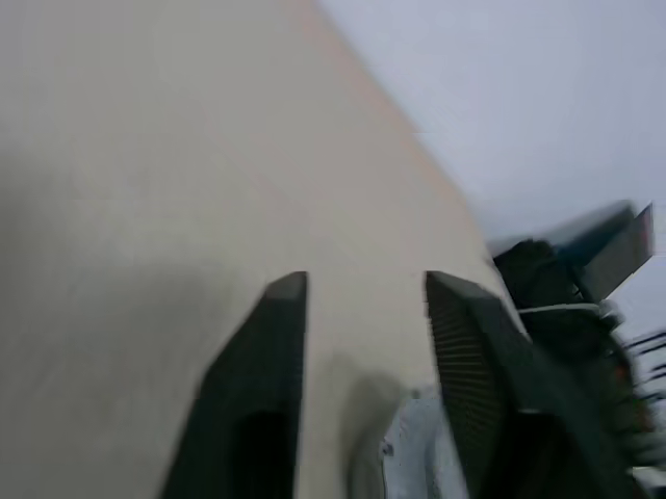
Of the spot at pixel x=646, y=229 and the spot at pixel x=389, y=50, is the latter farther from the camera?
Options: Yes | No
No
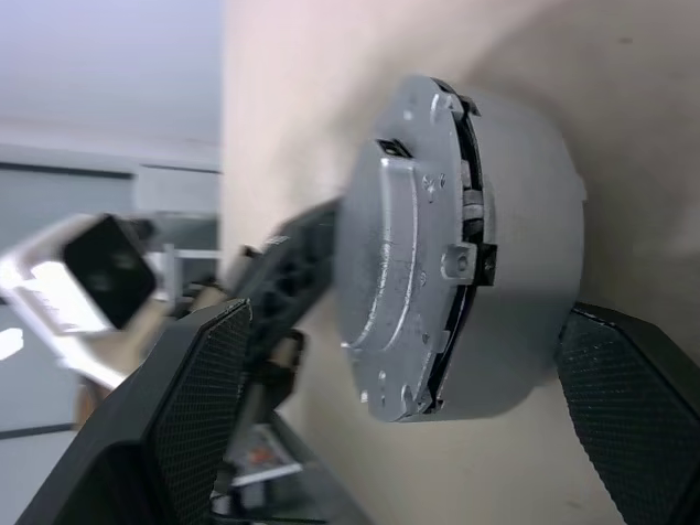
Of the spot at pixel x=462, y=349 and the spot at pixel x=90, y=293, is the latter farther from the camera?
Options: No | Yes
Yes
